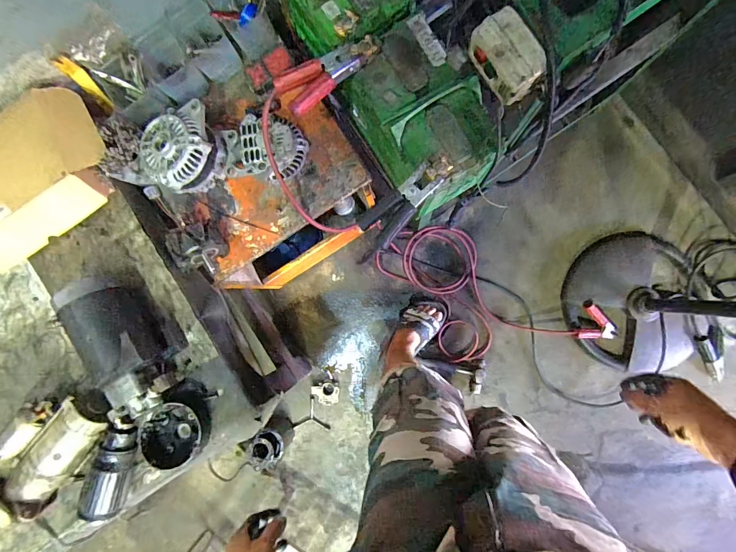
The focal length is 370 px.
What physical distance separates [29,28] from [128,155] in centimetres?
24.6

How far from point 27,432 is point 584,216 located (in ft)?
4.871

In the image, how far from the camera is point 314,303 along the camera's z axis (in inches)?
49.64

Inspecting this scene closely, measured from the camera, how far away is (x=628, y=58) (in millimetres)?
831

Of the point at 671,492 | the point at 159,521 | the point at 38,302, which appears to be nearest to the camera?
the point at 38,302

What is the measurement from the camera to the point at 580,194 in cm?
117.7

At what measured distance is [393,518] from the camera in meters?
0.431

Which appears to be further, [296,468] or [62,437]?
[296,468]

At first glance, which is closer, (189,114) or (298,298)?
(189,114)

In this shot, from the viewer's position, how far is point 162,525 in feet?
4.110

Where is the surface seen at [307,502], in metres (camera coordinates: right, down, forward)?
(-0.202, 0.762, 1.232)

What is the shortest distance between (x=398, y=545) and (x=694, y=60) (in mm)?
1310

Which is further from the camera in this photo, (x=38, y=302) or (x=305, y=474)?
(x=305, y=474)

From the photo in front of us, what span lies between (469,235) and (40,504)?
1206 mm

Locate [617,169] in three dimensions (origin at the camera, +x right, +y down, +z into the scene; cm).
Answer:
(78.1, -33.3, 114.7)

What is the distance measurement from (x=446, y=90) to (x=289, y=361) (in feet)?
2.716

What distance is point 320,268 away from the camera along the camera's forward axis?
1.255 meters

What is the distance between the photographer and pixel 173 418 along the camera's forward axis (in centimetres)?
70.2

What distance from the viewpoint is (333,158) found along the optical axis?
0.785 metres

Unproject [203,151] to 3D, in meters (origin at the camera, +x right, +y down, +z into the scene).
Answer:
(-0.304, -0.231, 0.678)

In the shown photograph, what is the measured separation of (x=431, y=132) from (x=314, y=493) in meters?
1.188

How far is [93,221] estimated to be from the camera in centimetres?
74.1

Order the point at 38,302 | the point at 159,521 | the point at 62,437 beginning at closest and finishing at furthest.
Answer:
the point at 62,437 → the point at 38,302 → the point at 159,521
